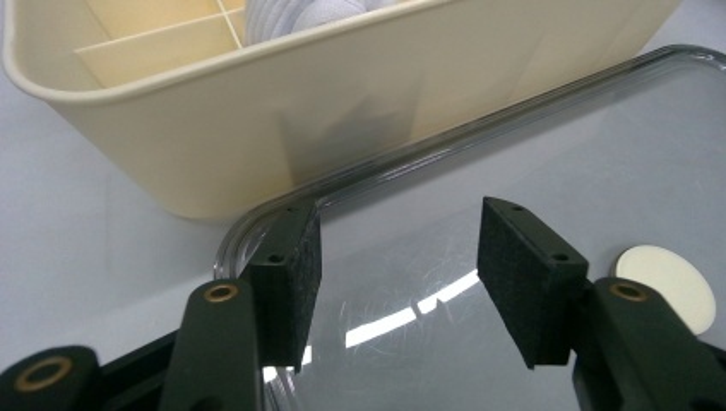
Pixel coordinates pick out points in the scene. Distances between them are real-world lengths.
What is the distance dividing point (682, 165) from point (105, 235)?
0.26 m

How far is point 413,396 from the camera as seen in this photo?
0.12 metres

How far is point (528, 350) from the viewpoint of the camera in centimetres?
7.7

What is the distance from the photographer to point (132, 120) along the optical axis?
0.10m

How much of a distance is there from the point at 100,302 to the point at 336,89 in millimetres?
119

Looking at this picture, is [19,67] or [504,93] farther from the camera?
[504,93]

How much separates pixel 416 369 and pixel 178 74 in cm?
11.7

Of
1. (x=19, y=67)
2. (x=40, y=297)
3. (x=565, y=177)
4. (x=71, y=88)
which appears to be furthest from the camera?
(x=565, y=177)

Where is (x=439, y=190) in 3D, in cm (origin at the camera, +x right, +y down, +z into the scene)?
(3.4, -0.7, 16.7)

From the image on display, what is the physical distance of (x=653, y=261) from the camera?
0.14 m

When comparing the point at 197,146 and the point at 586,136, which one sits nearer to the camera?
the point at 197,146

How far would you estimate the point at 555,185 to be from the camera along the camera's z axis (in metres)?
0.17

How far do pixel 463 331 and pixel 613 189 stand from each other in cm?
10.1

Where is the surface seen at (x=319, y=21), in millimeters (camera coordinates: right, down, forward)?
(-16, -65, 131)

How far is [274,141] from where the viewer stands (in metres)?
0.13

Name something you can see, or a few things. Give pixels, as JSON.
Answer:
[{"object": "pale disc", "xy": [668, 286]}, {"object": "clear lid", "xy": [514, 161]}]

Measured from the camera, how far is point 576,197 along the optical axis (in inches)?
6.56

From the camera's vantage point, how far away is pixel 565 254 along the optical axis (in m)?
0.07
